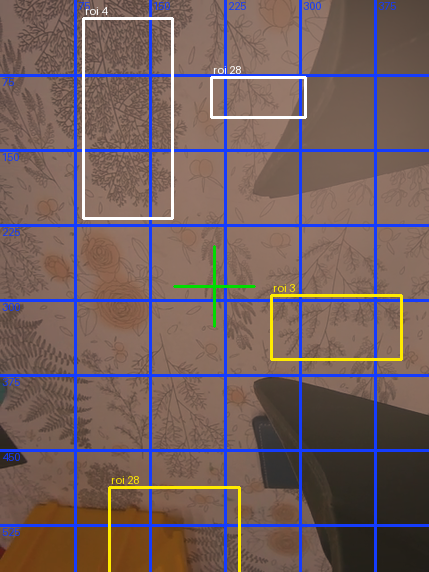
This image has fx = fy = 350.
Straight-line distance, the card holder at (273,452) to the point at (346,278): 15.3 cm.
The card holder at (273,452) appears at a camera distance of 28.2 cm.
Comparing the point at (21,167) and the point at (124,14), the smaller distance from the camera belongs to the point at (124,14).
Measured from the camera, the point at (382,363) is 25.8 cm away.
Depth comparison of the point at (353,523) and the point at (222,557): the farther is the point at (222,557).
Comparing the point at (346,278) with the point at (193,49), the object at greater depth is the point at (346,278).
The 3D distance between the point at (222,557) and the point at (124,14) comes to 48.1 cm.
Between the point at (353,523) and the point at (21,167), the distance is 27.1 cm.
